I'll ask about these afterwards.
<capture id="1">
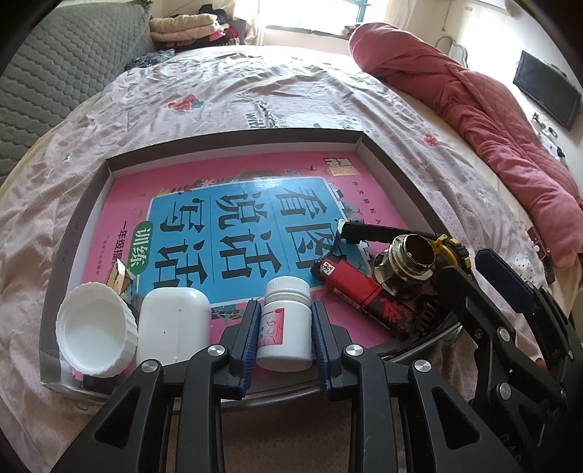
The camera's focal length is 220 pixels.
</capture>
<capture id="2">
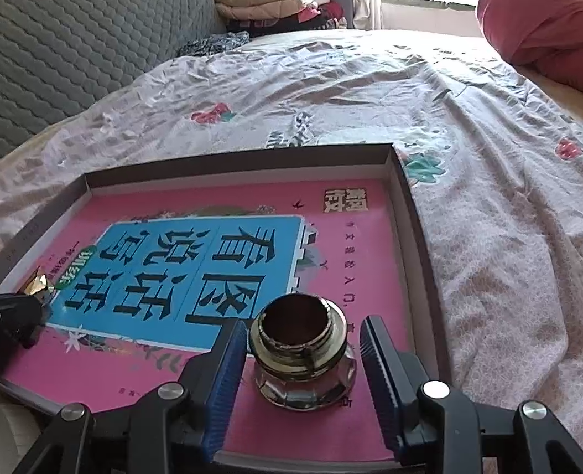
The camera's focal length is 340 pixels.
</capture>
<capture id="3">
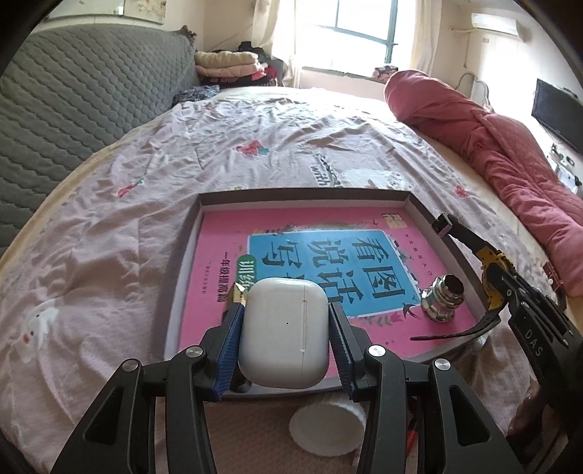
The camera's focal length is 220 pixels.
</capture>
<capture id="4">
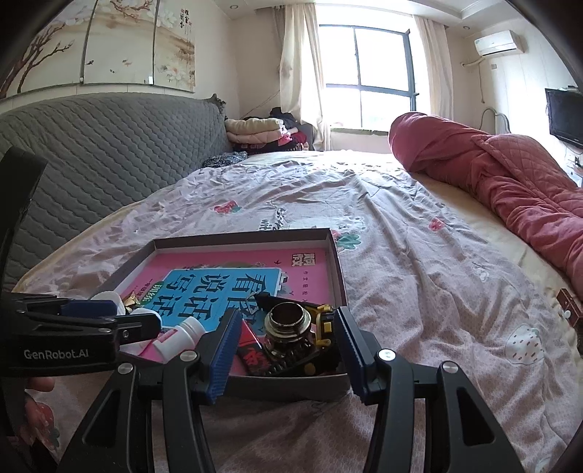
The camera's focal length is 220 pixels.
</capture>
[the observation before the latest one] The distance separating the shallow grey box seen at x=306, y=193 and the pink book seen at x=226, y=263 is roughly 5.4 inches.
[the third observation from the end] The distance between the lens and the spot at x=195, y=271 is 7.9 inches.
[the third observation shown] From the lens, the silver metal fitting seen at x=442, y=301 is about 6.6 inches away.
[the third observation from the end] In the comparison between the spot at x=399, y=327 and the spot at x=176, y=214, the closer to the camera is the spot at x=399, y=327.
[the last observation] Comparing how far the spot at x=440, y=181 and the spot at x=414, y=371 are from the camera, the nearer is the spot at x=414, y=371.
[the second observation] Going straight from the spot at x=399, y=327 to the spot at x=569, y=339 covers 3.9 inches.
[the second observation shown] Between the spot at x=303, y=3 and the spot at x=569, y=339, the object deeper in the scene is the spot at x=303, y=3.
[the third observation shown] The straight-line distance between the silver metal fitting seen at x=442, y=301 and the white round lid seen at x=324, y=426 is 5.9 inches.
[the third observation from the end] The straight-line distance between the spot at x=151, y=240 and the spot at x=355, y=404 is 7.1 inches.
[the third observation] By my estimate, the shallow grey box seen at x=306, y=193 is 11.2 inches from the camera.
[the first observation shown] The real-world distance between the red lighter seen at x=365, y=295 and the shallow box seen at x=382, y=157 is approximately 6.3 inches.
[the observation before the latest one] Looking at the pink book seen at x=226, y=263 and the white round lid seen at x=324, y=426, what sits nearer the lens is the white round lid.
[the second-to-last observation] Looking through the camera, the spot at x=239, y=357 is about 3.8 inches away.
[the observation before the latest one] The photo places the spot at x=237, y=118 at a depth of 23.2 inches.
